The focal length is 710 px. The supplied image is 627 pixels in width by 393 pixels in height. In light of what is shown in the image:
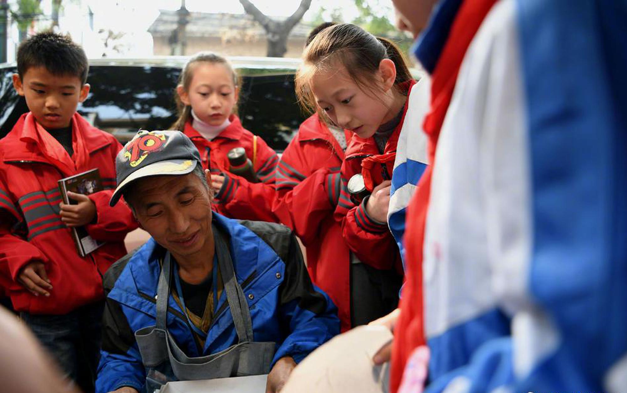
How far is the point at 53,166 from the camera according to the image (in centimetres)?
322

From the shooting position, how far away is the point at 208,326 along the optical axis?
2582mm

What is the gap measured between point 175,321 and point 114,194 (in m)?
0.52

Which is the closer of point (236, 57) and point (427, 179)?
point (427, 179)

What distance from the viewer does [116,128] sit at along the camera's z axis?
4449 millimetres

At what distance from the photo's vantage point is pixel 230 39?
23.1 metres

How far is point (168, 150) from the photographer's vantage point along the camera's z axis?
2.62m

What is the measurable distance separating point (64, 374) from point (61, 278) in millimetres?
405

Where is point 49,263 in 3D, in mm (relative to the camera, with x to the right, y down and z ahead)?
(-1150, 291, 3070)

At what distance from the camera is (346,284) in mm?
2955

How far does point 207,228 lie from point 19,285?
3.20 feet

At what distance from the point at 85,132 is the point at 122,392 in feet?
4.65

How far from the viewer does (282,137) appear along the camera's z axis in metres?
4.39

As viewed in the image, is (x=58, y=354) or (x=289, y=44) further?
(x=289, y=44)

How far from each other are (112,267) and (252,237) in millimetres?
581

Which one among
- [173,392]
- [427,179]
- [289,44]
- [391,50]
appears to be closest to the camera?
[427,179]

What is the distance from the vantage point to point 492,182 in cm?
79

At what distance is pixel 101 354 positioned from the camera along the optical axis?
269 cm

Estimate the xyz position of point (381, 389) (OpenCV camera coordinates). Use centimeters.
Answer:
(11, 31, 114)

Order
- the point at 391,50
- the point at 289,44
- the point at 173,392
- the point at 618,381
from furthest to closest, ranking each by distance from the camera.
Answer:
the point at 289,44 > the point at 391,50 > the point at 173,392 > the point at 618,381

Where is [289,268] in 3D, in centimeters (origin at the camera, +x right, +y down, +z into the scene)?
(-9, 28, 270)

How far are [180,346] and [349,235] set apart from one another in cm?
76

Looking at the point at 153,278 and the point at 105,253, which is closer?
the point at 153,278
